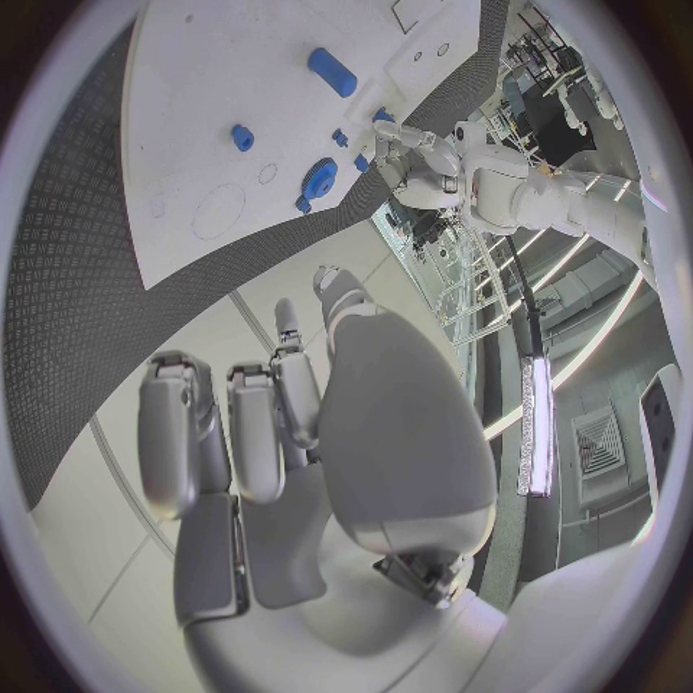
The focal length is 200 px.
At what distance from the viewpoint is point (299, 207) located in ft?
0.891

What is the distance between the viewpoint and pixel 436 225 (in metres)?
1.684

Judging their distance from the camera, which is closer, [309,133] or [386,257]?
[309,133]

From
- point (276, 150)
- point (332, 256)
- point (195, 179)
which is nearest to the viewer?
point (195, 179)

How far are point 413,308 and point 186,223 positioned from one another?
140.0cm

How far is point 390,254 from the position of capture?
127.3 cm

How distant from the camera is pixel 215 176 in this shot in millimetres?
127

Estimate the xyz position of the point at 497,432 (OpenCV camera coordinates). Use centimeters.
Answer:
(126.7, 55.2, 121.0)

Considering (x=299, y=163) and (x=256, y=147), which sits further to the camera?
(x=299, y=163)

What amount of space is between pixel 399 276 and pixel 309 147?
1229mm

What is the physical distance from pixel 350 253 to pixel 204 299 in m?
1.062

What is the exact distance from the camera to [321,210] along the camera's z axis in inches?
14.52

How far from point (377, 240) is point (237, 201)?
1.231 meters

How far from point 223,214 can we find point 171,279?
0.090 meters

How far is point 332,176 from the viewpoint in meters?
0.250

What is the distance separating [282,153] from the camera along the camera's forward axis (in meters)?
0.166

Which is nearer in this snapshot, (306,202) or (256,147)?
(256,147)

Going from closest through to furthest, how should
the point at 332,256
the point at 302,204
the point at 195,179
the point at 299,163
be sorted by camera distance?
the point at 195,179
the point at 299,163
the point at 302,204
the point at 332,256

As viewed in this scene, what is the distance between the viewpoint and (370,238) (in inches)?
48.56

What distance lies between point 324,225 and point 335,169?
232 millimetres

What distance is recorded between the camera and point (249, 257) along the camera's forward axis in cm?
30.4

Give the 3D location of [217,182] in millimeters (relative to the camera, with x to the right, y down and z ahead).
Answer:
(-114, -122, 134)

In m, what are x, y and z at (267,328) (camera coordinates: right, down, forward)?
(-0.406, -0.084, 1.042)
